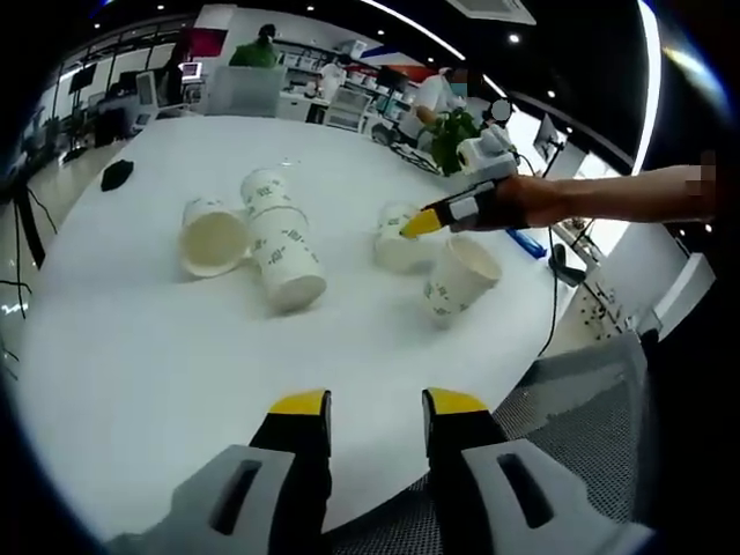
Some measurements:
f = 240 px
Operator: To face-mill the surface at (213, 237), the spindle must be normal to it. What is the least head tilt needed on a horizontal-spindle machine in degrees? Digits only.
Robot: 5
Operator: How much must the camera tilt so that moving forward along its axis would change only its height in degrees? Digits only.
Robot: 51
